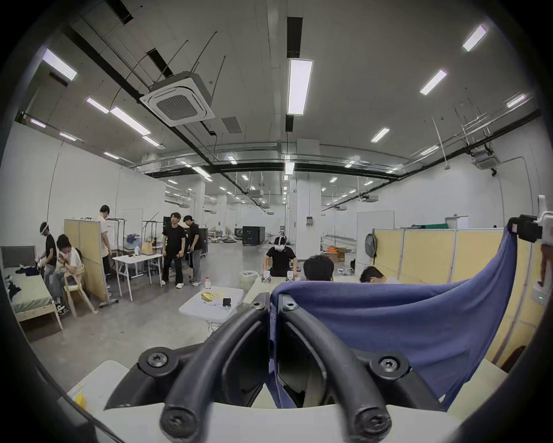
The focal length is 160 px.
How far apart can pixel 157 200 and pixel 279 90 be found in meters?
5.367

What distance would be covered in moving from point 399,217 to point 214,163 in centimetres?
839.8

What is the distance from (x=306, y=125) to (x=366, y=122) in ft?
7.350

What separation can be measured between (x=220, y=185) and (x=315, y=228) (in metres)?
4.605

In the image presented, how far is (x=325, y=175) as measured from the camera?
21.953 feet

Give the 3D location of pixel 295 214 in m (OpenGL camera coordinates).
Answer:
(0.750, 0.326, -6.516)

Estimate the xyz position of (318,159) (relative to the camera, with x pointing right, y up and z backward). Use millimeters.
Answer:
(1705, 2573, -6189)

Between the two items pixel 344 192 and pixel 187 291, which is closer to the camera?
pixel 187 291

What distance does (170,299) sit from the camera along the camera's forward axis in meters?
2.438

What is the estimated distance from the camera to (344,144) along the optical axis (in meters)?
6.393

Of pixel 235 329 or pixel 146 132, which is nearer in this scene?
pixel 235 329

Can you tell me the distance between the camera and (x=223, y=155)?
603.1cm

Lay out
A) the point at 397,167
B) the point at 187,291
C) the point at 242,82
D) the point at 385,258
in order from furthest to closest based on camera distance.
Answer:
the point at 397,167
the point at 242,82
the point at 187,291
the point at 385,258

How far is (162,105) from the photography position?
1.736m

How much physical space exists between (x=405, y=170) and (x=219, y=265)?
8784 millimetres

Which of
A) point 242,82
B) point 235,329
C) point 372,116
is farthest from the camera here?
point 372,116

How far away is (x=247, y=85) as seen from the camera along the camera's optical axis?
3.438 m

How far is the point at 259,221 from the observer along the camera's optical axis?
738.8 centimetres

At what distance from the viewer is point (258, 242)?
731.4 centimetres

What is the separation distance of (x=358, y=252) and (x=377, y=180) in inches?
217.42

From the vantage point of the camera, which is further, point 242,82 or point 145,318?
point 242,82

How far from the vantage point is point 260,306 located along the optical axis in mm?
86

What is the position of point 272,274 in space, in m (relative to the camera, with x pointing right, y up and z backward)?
(-0.086, -0.975, -2.967)
